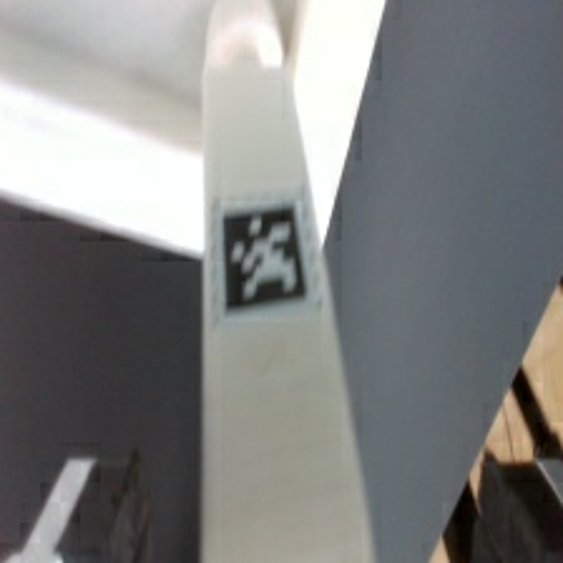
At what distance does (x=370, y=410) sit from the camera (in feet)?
0.918

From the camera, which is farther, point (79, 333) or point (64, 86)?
point (79, 333)

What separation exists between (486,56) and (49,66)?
0.198 m

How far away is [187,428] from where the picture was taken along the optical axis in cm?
26.2

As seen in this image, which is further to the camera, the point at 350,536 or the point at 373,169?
the point at 373,169

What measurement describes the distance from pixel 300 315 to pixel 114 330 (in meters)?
0.166

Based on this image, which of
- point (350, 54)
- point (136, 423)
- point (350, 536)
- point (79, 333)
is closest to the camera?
point (350, 536)

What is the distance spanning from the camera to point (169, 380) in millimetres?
246

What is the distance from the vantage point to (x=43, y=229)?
0.201 meters

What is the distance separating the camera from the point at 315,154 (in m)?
0.169

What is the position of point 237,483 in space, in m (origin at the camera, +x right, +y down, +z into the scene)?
(-0.009, 0.023, 0.078)

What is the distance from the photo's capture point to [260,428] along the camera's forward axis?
8.3 centimetres

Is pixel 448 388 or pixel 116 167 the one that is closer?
pixel 116 167

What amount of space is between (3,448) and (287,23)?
22.9 centimetres

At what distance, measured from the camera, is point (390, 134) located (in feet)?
0.676

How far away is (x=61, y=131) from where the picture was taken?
0.505 ft

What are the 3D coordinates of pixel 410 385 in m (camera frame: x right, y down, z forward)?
(0.087, 0.043, 0.276)

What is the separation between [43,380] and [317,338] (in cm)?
20.7

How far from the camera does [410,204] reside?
0.733 feet

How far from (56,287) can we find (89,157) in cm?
7.6

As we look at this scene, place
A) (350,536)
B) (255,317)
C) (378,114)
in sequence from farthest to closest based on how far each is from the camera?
(378,114) > (255,317) > (350,536)

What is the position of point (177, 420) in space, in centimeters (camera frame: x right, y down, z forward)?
(-7.0, 5.3, 25.8)
